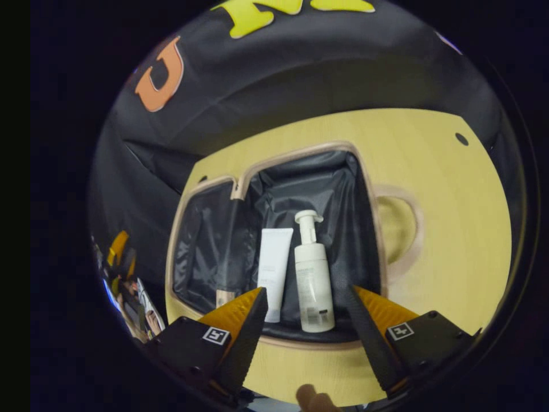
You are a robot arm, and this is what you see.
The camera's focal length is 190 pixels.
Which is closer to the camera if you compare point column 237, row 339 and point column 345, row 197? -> Point column 237, row 339 is the nearer one.
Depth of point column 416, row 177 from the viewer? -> 12.0 in or so.
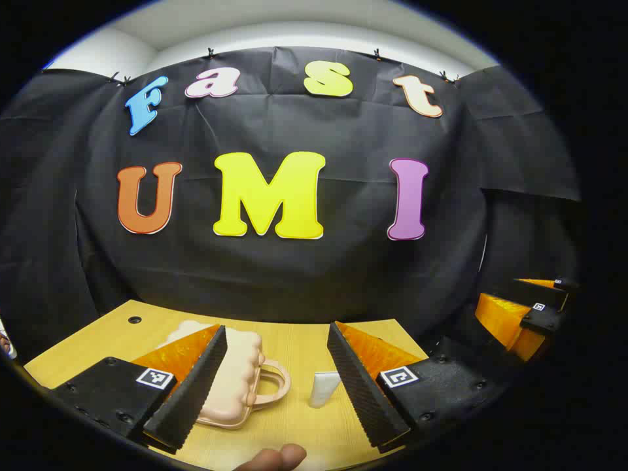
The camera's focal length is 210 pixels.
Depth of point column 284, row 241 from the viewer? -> 23.7 in or so.
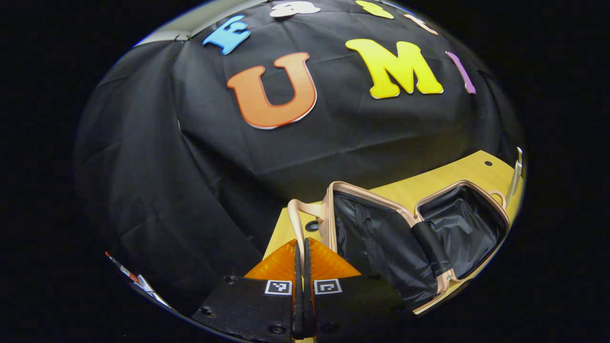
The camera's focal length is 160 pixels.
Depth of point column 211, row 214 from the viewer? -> 17.1 in or so.
